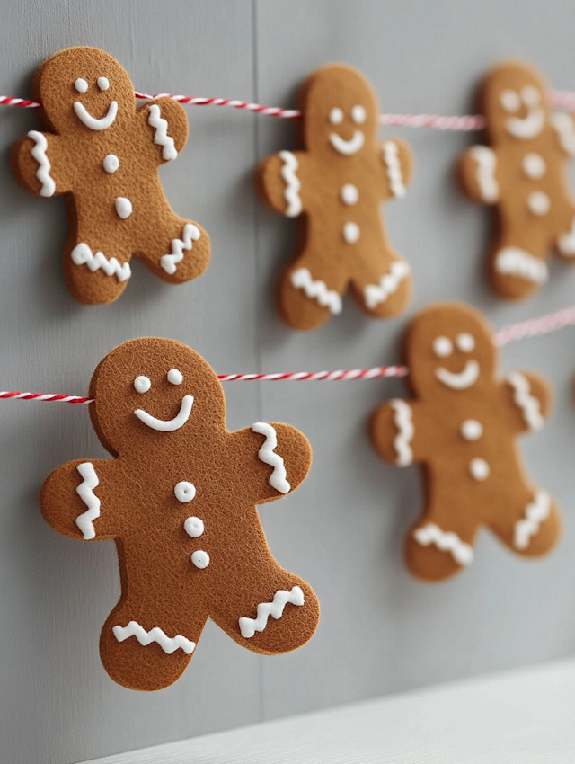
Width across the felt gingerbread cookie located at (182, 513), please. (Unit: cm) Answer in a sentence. A grasp on the felt gingerbread cookie located at (182, 513) requires a jaw opening of about 7.2 cm.
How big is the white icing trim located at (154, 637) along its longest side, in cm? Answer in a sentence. The overall length of the white icing trim located at (154, 637) works out to 2.4 cm.
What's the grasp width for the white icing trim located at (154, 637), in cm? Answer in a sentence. A grasp on the white icing trim located at (154, 637) requires a jaw opening of about 0.5 cm.
